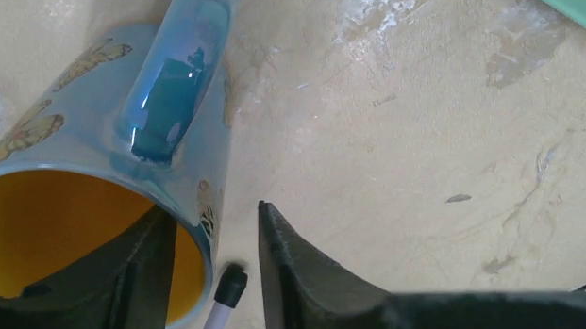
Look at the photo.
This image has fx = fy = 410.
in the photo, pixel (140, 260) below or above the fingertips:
below
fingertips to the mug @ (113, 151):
5cm
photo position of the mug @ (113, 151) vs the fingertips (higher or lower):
higher
